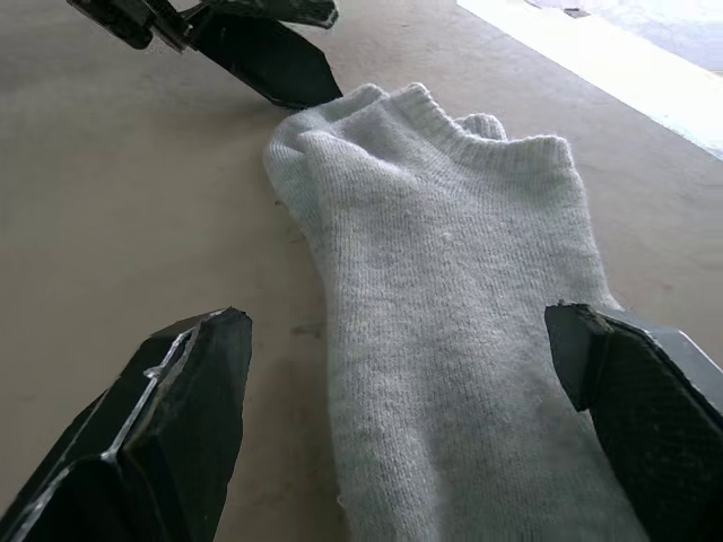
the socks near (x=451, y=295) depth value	0.12 m.
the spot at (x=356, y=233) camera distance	0.13 m.
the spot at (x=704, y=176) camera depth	0.16 m.
